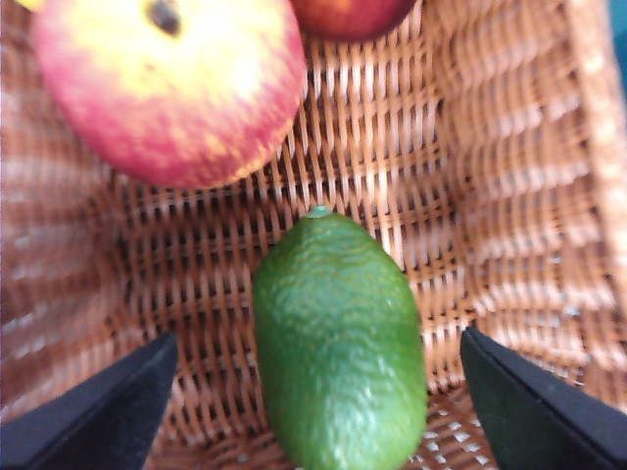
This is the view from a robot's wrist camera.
**Question:** what move, relative to the hand itself, reaches the avocado
Roughly is fine.
**Answer:** Looks like 4 millimetres to the right, 3 millimetres up and 4 millimetres back.

